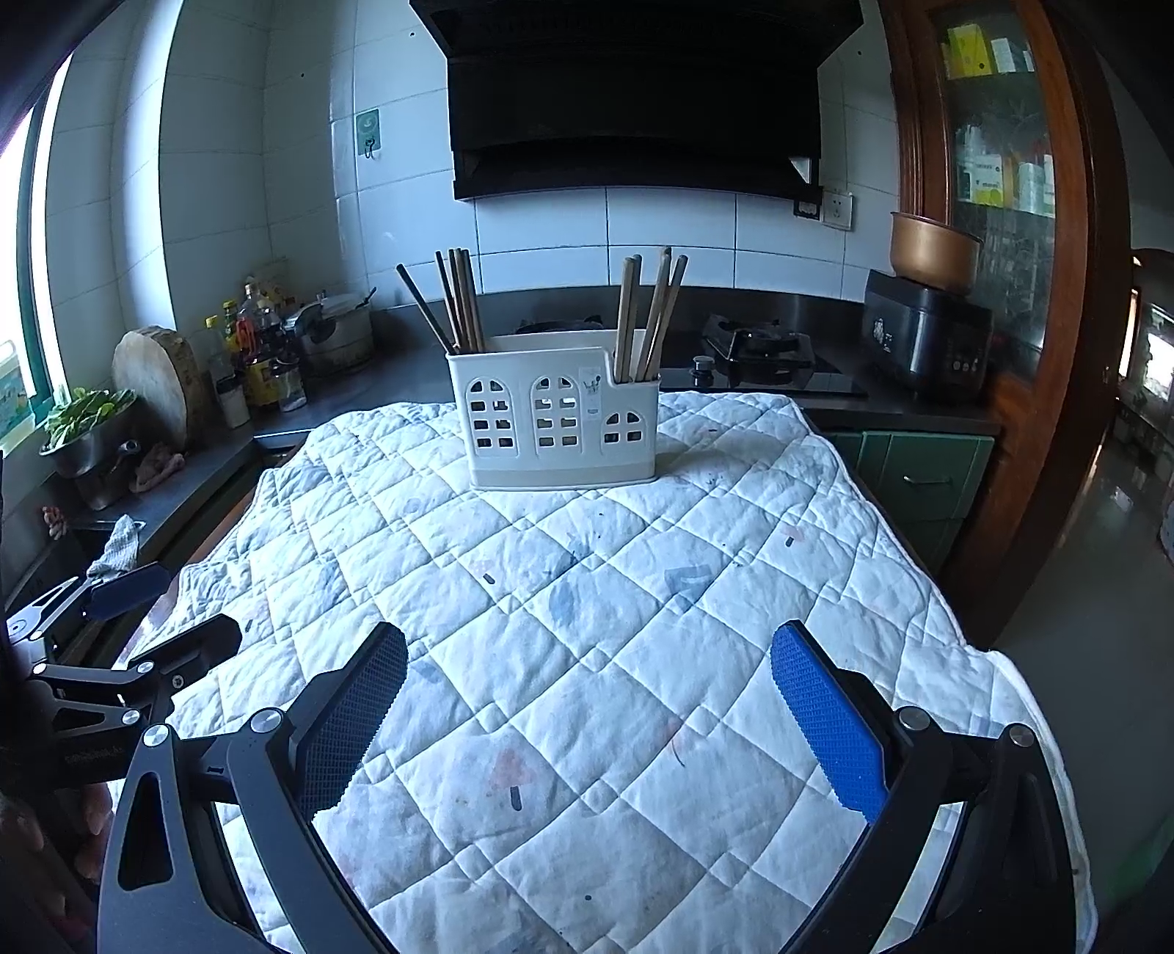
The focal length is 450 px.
<question>Grasp planning: width of the white utensil holder at (548, 419)? (in m) Just the number.</question>
<answer>0.186</answer>
<question>Range to the quilted cloth at (588, 766)? (in m) Just the number.</question>
<answer>0.218</answer>
